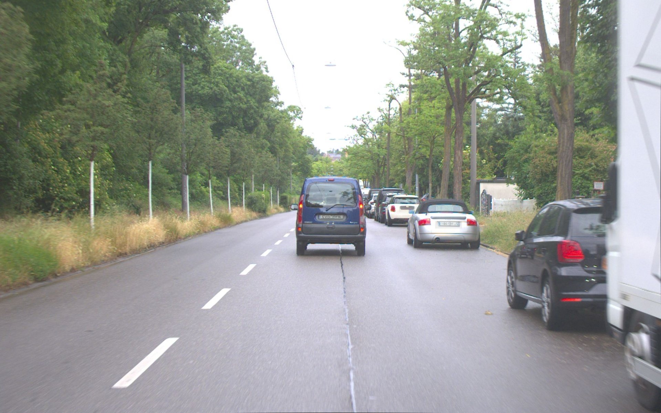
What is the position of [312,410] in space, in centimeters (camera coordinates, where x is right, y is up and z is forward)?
(-11, -144, 819)

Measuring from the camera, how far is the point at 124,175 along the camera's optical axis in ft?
198

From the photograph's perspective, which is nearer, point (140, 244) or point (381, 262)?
point (381, 262)

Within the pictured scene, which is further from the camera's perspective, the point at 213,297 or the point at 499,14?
the point at 499,14

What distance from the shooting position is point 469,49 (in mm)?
47967

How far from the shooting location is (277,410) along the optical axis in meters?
8.22

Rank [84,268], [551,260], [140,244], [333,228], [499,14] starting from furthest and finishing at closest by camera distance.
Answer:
[499,14] → [140,244] → [333,228] → [84,268] → [551,260]

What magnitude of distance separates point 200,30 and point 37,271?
49.8 m

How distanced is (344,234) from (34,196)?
21063mm

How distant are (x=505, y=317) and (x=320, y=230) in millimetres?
12452

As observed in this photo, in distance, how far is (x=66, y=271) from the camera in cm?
2139

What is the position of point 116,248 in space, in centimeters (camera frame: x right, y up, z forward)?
(-475, -103, 2645)

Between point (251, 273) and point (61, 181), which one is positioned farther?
point (61, 181)

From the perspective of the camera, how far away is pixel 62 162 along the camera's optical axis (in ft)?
159

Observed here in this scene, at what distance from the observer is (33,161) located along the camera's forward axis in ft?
142

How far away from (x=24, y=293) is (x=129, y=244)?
32.5 feet

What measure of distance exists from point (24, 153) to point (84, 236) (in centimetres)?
2236

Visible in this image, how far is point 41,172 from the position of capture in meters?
44.0

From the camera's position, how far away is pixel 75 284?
1951 centimetres

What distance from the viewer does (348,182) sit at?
26.6 meters

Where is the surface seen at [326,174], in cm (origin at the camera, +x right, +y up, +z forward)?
(-4, 63, 2681)

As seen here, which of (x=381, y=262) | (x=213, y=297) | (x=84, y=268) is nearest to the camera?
(x=213, y=297)

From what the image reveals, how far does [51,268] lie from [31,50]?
375cm
